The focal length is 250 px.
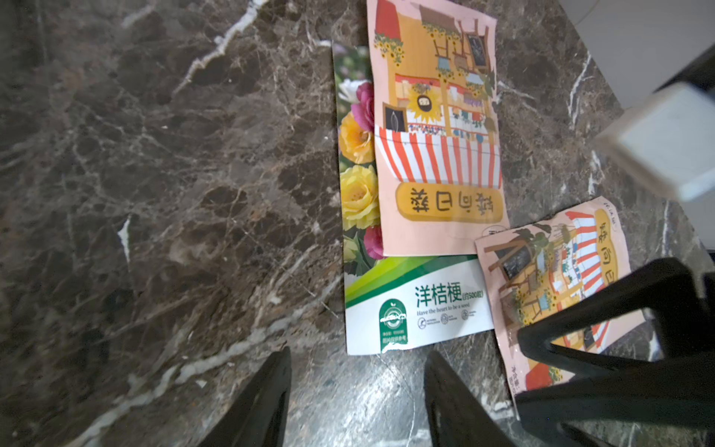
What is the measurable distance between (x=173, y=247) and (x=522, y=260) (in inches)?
8.42

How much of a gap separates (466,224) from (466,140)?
0.056 m

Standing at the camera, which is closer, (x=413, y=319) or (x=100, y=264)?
(x=100, y=264)

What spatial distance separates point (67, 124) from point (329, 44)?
133 mm

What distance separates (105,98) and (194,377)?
0.122m

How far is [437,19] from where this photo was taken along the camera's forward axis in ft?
0.620

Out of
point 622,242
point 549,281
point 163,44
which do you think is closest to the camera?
point 163,44

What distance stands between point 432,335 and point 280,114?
148 mm

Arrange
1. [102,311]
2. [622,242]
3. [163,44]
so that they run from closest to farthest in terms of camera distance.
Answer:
1. [102,311]
2. [163,44]
3. [622,242]

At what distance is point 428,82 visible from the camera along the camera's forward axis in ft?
0.576

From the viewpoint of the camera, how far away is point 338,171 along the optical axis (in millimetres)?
146

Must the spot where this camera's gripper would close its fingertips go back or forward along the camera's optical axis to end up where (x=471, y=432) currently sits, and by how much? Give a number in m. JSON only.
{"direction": "back", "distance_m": 0.035}

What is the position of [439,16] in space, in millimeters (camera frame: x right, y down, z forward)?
(64, -147, 190)

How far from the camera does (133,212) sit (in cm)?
10.9

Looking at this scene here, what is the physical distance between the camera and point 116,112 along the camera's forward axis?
0.112m

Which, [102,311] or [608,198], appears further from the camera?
[608,198]

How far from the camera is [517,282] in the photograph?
0.580ft

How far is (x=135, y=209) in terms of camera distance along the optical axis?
11.0 cm

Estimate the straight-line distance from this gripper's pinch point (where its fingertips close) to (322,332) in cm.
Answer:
3.8

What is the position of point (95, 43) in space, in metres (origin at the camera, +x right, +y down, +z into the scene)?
(-0.117, -0.076, 0.113)

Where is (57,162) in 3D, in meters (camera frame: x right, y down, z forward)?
(-0.122, -0.023, 0.103)

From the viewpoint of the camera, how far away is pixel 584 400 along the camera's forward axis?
9.3 centimetres

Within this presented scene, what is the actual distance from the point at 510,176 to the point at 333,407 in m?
0.193

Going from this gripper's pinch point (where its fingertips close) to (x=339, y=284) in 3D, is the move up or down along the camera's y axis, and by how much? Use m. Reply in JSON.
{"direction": "up", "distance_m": 0.019}

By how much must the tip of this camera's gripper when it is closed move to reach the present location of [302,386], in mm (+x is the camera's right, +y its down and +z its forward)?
(-26, 24, 27)

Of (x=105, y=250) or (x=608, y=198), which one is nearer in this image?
(x=105, y=250)

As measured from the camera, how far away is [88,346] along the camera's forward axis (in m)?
0.098
